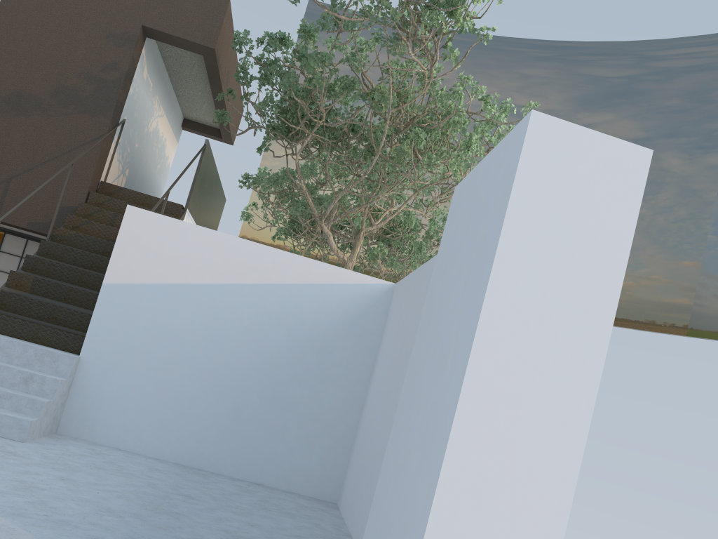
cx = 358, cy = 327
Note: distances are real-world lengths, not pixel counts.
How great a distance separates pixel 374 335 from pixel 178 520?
9.24 ft

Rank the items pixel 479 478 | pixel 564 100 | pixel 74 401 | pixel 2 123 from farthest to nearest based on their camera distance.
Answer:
1. pixel 564 100
2. pixel 2 123
3. pixel 74 401
4. pixel 479 478

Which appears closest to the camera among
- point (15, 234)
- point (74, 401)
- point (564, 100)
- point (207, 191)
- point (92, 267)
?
point (74, 401)

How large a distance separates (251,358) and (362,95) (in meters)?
3.73

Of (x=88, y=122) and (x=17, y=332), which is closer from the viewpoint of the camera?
(x=17, y=332)

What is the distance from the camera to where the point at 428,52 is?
258 inches

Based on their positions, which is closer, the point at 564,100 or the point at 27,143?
the point at 27,143

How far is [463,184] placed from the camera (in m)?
3.01

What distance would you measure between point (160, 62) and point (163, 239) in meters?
4.83

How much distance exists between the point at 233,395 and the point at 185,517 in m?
1.96

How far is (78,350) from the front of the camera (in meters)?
5.97

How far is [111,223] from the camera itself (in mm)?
7763

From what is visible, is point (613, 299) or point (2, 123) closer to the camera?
point (613, 299)

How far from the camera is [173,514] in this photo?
4091 mm

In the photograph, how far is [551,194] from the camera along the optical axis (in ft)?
7.30

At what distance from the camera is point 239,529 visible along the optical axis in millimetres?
4169

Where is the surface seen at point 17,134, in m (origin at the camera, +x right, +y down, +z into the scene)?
(-4.36, -2.47, 7.90)

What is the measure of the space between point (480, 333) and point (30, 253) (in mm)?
8184

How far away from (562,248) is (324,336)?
4063 millimetres

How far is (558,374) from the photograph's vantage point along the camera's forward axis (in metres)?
2.18

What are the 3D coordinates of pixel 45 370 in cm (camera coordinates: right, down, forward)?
(-283, 38, 560)

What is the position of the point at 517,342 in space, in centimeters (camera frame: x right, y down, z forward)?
(56, 5, 217)

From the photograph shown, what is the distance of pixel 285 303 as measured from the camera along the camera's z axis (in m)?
6.09
